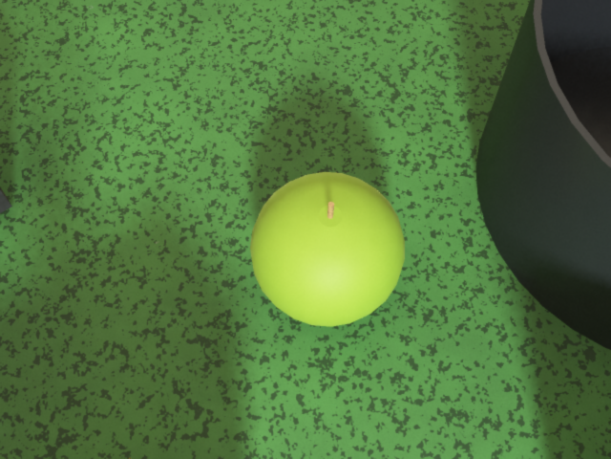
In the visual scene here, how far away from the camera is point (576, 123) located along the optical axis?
0.846 feet

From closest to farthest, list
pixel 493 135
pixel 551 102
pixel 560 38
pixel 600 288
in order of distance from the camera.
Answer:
pixel 551 102, pixel 600 288, pixel 493 135, pixel 560 38

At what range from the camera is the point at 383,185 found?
0.379 m

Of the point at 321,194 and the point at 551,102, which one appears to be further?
the point at 321,194

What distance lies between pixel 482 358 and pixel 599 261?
76 mm

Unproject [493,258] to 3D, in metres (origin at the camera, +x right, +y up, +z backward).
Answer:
(0.094, -0.015, -0.360)

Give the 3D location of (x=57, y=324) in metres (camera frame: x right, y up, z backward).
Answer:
(-0.118, -0.045, -0.343)

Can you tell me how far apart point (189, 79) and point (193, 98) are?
0.045ft

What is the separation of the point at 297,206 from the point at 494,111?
11.7 cm

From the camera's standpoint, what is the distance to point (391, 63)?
41.5cm

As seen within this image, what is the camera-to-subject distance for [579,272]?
305 millimetres

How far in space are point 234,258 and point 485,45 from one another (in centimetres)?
19.7

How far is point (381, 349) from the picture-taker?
0.339 metres

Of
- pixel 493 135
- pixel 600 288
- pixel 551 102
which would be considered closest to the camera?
pixel 551 102

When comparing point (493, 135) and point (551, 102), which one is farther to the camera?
point (493, 135)

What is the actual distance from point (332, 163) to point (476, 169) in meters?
0.077

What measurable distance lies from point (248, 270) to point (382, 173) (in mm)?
89

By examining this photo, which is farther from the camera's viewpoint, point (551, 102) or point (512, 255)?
point (512, 255)

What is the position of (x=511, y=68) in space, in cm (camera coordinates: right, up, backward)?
(9.1, 7.1, -31.6)

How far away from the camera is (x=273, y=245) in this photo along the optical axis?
301 mm

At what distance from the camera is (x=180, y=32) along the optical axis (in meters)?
0.423

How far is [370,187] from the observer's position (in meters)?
0.316

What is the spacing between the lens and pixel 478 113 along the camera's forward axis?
40.0 centimetres
